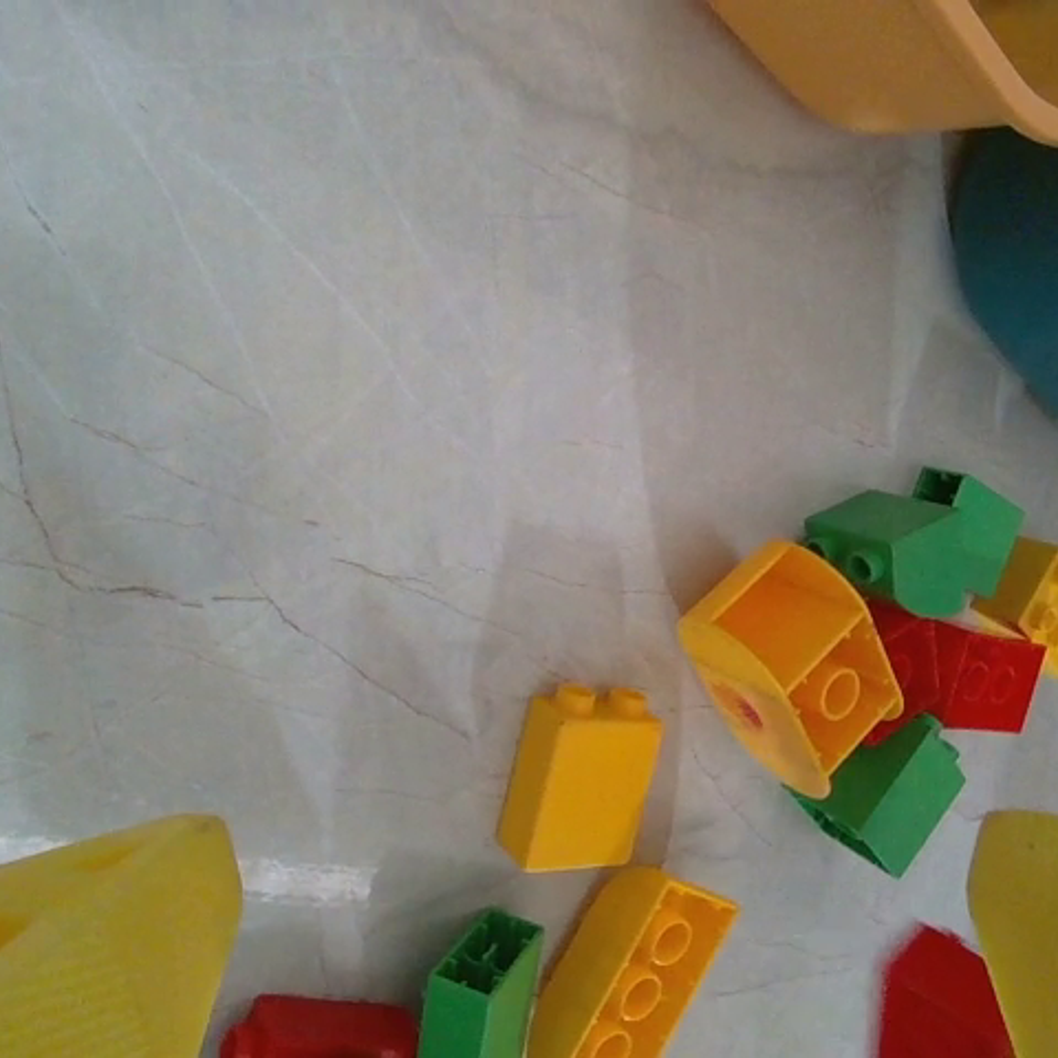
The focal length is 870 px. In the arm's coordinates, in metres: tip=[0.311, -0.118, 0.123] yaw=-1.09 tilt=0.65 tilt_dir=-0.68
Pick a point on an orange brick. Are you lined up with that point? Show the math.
Orange brick: at (629, 973)
Spot straight below the gripper: (309, 618)
Error right in the image: about 0.068 m
Error up in the image: about -0.104 m
Image right, in the arm's axes = (cos(yaw), sin(yaw)) = (cos(-1.09), sin(-1.09)) = (0.462, -0.887)
Image up, in the arm's axes = (-sin(yaw), cos(yaw)) = (0.887, 0.462)
Move = error right * image right + error up * image up = 0.068 * (0.462, -0.887) + (-0.104) * (0.887, 0.462) = (-0.061, -0.108) m
Target = tip + move = (0.311, -0.118) + (-0.061, -0.108) = (0.250, -0.226) m
Length of the move = sqrt((-0.061)^2 + (-0.108)^2) = 0.124 m
Lined up (within 0.02 m)? 0.124 >= 0.02, so no
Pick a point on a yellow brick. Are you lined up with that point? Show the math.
Yellow brick: at (580, 774)
Spot straight below the gripper: (309, 618)
Error right in the image: about 0.056 m
Error up in the image: about -0.045 m
Image right, in the arm's axes = (cos(yaw), sin(yaw)) = (cos(-1.09), sin(-1.09)) = (0.462, -0.887)
Image up, in the arm's axes = (-sin(yaw), cos(yaw)) = (0.887, 0.462)
Move = error right * image right + error up * image up = 0.056 * (0.462, -0.887) + (-0.045) * (0.887, 0.462) = (-0.014, -0.070) m
Target = tip + move = (0.311, -0.118) + (-0.014, -0.070) = (0.297, -0.188) m
Length of the move = sqrt((-0.014)^2 + (-0.070)^2) = 0.071 m
Lined up (within 0.02 m)? 0.071 >= 0.02, so no
